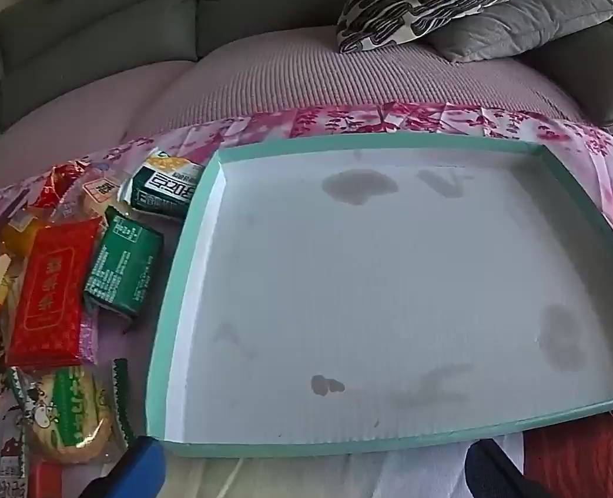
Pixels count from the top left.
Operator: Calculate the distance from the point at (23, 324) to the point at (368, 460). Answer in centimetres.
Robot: Looks like 21.9 cm.
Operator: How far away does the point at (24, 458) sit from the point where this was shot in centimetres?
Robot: Looks like 12.2 cm.
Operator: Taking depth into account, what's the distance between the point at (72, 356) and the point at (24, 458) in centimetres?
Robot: They're about 6.7 cm apart.
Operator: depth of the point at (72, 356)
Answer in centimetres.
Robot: 17.0 cm or so.
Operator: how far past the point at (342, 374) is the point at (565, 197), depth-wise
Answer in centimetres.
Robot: The point at (565, 197) sits 7.5 cm further back.
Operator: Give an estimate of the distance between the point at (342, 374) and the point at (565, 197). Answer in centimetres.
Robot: My estimate is 24.0 cm.
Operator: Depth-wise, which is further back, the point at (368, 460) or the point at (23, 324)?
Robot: The point at (23, 324) is deeper.
